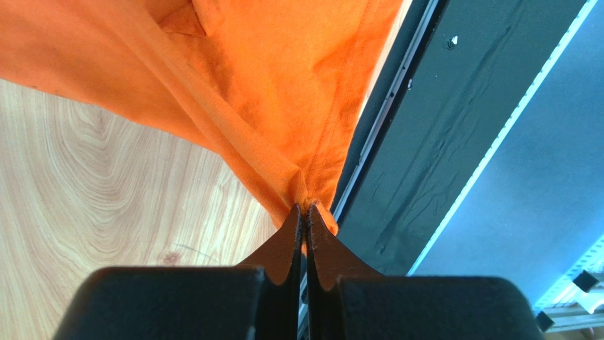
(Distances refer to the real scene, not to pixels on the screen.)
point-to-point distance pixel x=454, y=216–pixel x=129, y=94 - 0.321 m
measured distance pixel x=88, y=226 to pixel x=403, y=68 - 0.261 m
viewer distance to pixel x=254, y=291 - 0.032 m
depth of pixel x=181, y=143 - 0.210 m
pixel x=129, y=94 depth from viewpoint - 0.178 m
